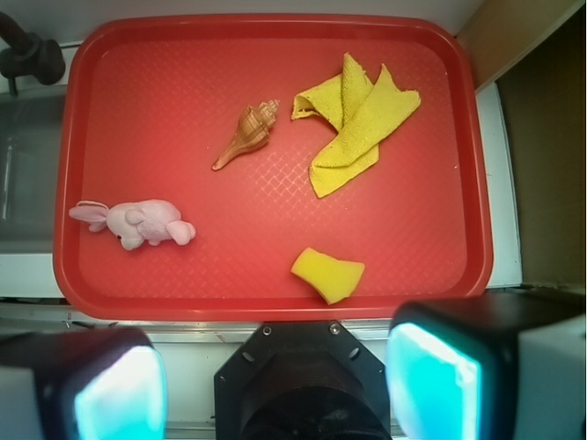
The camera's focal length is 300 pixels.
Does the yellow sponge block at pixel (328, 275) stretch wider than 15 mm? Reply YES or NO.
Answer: YES
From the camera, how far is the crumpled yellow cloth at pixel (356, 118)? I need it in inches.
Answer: ~10.8 in
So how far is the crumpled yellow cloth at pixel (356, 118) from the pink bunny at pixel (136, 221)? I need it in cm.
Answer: ~21.3 cm
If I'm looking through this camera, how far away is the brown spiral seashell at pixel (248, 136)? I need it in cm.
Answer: ~27.1 cm
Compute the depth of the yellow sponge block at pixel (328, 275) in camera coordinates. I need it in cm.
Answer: ~25.6 cm
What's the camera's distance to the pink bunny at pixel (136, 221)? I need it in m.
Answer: ~0.246 m
